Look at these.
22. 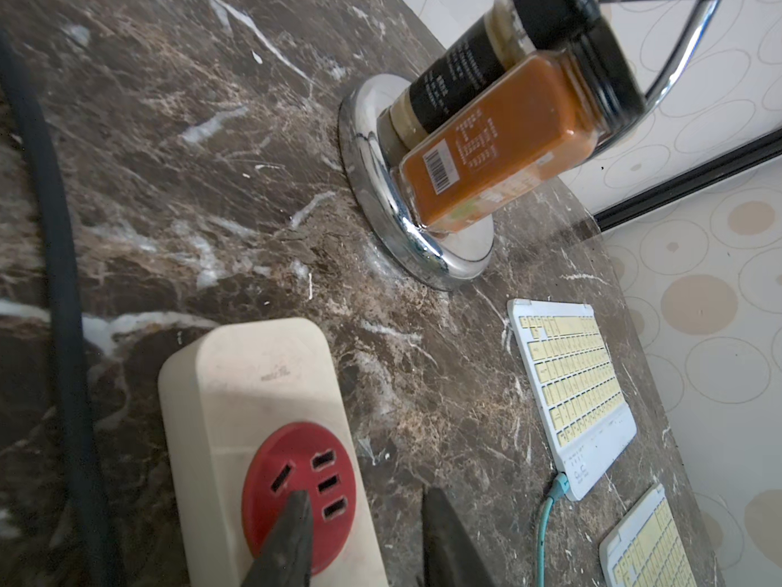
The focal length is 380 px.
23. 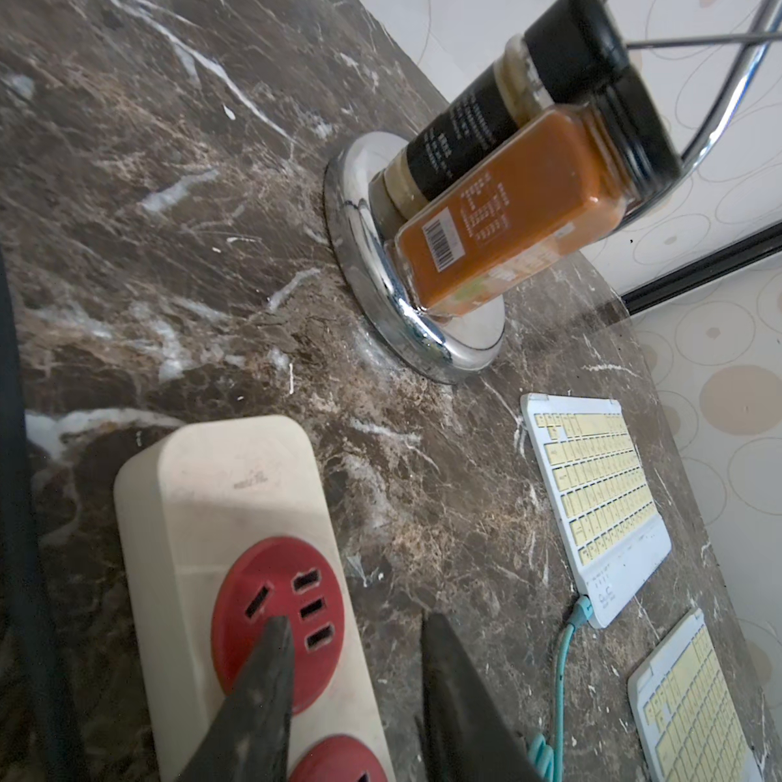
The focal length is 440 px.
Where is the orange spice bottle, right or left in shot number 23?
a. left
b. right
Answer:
b
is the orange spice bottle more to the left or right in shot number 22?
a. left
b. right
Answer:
b
